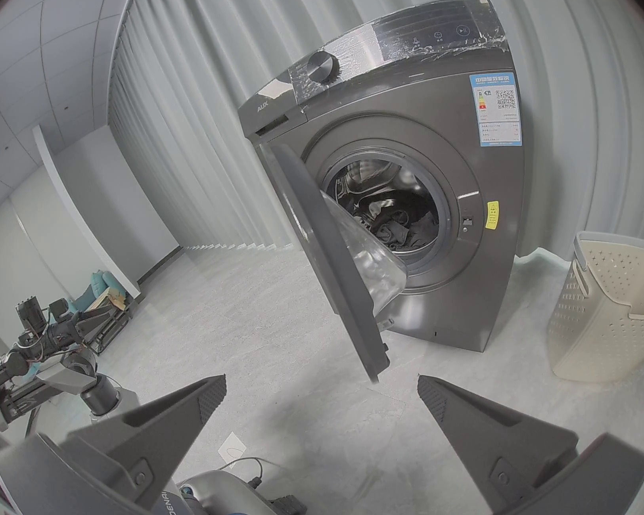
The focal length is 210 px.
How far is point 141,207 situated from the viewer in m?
2.56

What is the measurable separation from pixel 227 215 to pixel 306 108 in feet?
5.56

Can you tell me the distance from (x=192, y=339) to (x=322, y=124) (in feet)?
4.44

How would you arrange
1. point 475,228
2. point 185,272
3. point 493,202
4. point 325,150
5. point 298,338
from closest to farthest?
1. point 493,202
2. point 475,228
3. point 325,150
4. point 298,338
5. point 185,272

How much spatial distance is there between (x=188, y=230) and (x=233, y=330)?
2.13m

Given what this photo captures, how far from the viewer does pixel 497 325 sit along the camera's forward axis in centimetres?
56.3

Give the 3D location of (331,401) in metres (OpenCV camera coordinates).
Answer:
(0.034, 0.471, 0.578)

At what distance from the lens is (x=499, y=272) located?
349 mm

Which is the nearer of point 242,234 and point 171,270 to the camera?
point 242,234

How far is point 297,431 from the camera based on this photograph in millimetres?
523

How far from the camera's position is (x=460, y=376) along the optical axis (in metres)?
0.49

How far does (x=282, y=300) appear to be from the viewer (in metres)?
1.13

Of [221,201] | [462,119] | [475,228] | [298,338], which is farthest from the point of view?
[221,201]

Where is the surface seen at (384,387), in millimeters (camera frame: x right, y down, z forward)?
(202, 408, 561)

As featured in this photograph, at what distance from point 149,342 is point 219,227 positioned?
1.31 metres

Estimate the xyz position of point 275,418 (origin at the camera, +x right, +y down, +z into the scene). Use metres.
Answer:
(-0.163, 0.559, 0.579)

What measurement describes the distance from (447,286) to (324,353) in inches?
20.47

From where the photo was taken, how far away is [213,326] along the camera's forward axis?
45.47 inches

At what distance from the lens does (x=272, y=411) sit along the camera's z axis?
60.4 centimetres

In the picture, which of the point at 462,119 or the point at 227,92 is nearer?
the point at 462,119

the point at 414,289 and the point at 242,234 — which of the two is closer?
the point at 414,289

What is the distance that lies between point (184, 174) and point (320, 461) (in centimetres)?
235.5

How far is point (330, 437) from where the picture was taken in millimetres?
480
